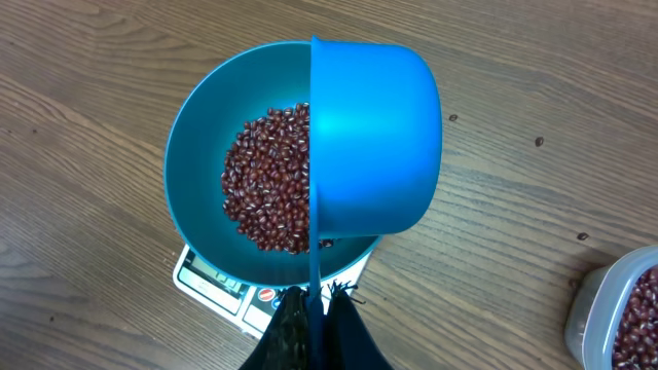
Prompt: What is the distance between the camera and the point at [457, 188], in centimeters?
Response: 30.0 centimeters

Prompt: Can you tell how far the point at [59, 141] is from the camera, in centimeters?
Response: 37.3 centimeters

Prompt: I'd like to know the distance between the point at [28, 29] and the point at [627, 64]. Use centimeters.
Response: 65.5 centimeters

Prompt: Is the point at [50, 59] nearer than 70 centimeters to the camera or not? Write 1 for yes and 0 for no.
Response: 1

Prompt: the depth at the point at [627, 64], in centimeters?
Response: 29.8 centimeters

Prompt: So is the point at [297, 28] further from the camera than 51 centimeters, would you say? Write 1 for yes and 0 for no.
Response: 0

